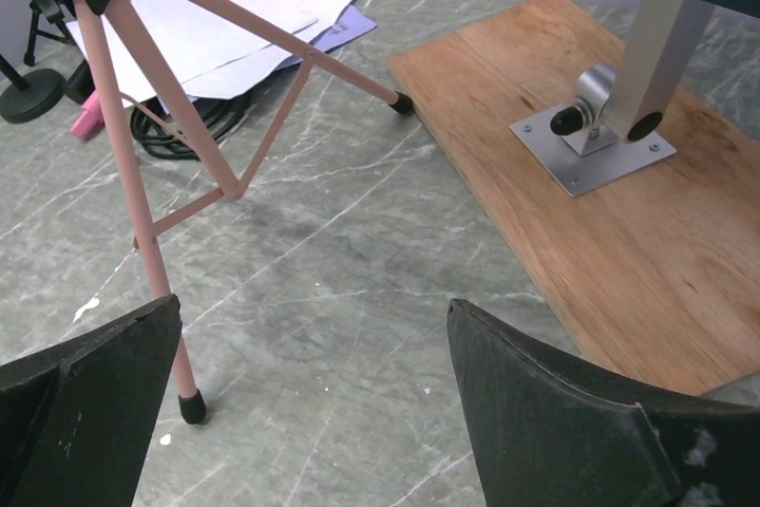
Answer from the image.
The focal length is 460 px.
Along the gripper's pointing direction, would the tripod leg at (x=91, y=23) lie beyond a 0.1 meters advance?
yep
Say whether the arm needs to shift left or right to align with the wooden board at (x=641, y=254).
Easy: right.
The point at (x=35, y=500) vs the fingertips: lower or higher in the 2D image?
In the 2D image, the point at (x=35, y=500) appears lower than the fingertips.
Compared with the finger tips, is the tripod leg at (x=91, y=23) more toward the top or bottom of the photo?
The tripod leg at (x=91, y=23) is nearer the top of the photo than the finger tips.
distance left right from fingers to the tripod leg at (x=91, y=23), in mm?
I'd say 136 millimeters to the left.
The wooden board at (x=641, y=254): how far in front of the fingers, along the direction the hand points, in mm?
145 millimeters more.
